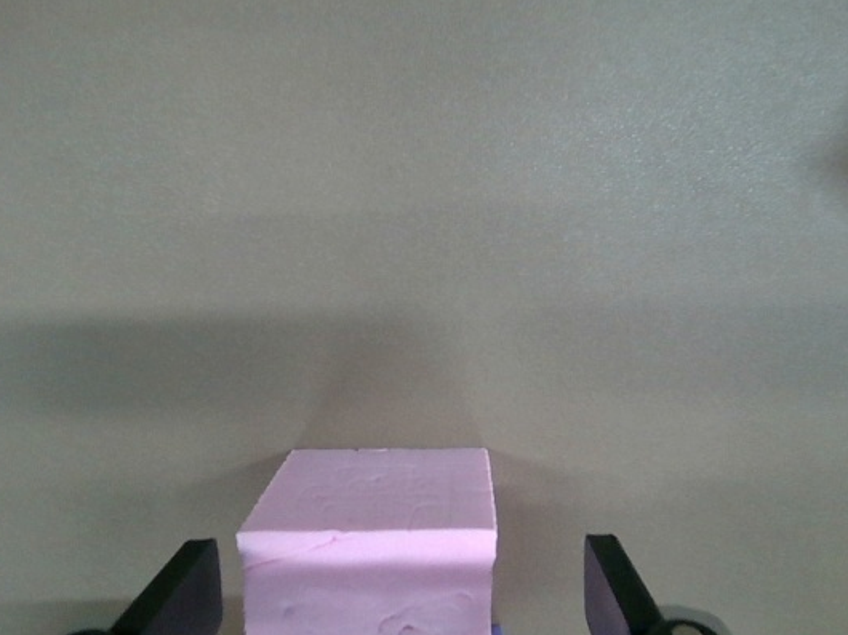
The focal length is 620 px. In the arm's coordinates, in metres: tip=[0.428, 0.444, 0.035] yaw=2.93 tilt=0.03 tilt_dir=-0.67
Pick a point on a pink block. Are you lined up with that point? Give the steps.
Pink block: pixel (367, 547)
Spot straight below the gripper: (402, 547)
Offset right in the image ≈ -0.005 m
Offset up in the image ≈ 0.011 m
Image right, in the arm's axes = (cos(yaw), sin(yaw)) = (cos(2.93), sin(2.93)) = (-0.978, 0.210)
Image up, in the arm's axes = (-sin(yaw), cos(yaw)) = (-0.210, -0.978)
Move = offset right × image right + offset up × image up = -0.005 × (-0.978, 0.210) + 0.011 × (-0.210, -0.978) = (0.003, -0.012) m
Goal = tip + move = (0.428, 0.444) + (0.003, -0.012) = (0.431, 0.432) m
Distance to move = √(0.003² + (-0.012)²) = 0.012 m
Lined up (within 0.02 m)? 0.012 < 0.02, so yes
